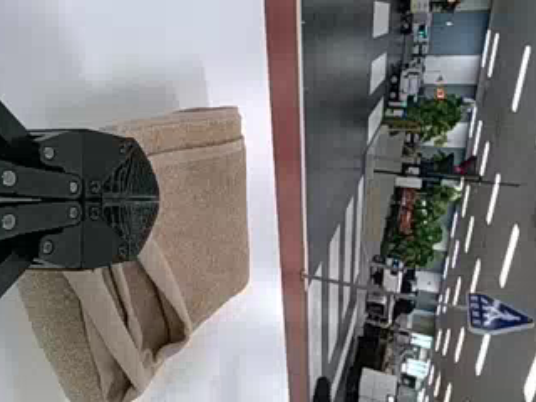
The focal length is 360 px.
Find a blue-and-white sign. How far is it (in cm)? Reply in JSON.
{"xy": [494, 319], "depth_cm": 302.9}
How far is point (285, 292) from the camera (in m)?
3.553
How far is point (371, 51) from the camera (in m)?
6.154
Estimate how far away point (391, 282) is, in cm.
848.7
